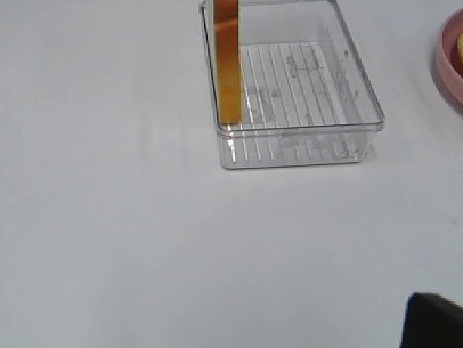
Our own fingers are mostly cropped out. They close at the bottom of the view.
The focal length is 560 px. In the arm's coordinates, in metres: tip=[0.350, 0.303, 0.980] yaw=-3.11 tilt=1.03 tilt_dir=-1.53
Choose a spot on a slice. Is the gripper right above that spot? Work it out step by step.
Slice: pixel (225, 32)
Spot straight below the gripper: below the image
Offset right in the image ≈ 0.042 m
Offset up in the image ≈ 0.321 m
Image right, in the arm's axes = (cos(yaw), sin(yaw)) = (cos(-3.11), sin(-3.11)) = (-1.000, -0.032)
Image up, in the arm's axes = (-sin(yaw), cos(yaw)) = (0.032, -1.000)
Move = offset right × image right + offset up × image up = 0.042 × (-1.000, -0.032) + 0.321 × (0.032, -1.000) = (-0.032, -0.322) m
New position = tip + move = (0.350, 0.303) + (-0.032, -0.322) = (0.318, -0.019) m
Length of the move = √((-0.032)² + (-0.322)²) = 0.324 m
Lined up (within 0.02 m)? 0.324 ≥ 0.02, so no
